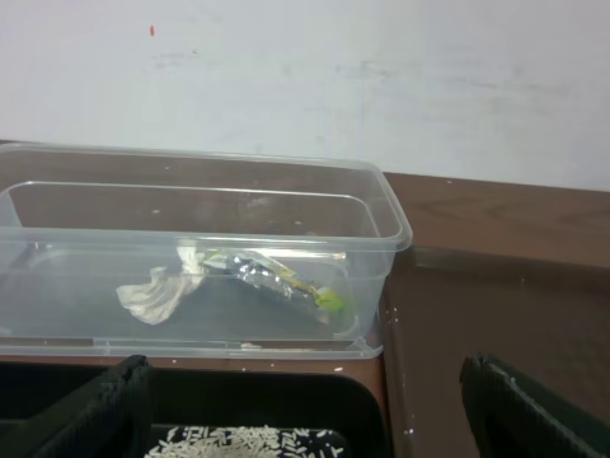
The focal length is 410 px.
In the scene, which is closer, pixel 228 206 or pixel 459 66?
pixel 228 206

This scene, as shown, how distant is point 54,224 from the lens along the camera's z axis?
0.374 m

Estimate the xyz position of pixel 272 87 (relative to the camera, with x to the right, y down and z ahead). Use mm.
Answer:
(-43, -189, 552)

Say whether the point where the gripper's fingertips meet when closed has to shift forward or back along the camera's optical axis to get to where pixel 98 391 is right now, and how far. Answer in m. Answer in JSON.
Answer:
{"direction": "back", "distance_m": 0.022}

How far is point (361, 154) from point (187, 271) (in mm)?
391

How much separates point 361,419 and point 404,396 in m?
0.052

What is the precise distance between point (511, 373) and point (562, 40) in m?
0.589

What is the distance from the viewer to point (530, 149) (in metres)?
0.594

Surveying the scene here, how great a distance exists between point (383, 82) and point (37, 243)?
17.67 inches

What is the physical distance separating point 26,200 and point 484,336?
1.326 feet

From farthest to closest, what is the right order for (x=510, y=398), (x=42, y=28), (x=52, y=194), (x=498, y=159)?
(x=498, y=159) → (x=42, y=28) → (x=52, y=194) → (x=510, y=398)

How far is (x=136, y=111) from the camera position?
22.40 inches

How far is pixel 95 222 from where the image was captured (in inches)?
14.89

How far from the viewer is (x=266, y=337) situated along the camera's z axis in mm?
308

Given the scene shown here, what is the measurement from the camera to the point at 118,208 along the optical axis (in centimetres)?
37.3

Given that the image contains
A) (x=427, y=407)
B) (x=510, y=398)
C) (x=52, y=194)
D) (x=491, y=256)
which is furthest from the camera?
(x=491, y=256)

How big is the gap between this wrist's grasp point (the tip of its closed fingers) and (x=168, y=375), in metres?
0.172

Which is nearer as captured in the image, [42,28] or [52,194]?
[52,194]

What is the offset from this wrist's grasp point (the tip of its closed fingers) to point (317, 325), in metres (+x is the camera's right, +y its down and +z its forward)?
(0.010, 0.038, 0.214)

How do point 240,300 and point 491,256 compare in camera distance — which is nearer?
point 240,300

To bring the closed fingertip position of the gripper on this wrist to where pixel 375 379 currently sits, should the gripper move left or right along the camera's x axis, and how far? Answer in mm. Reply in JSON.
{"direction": "right", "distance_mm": 51}

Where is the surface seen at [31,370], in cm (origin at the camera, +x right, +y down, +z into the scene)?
(-15.6, 8.1, 23.4)

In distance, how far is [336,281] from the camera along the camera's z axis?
0.926 feet

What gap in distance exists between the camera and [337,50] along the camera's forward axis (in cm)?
52.7

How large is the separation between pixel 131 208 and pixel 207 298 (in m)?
0.144

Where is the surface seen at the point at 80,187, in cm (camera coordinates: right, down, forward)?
(-19.6, -3.6, 36.0)

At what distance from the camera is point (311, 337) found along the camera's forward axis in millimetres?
311
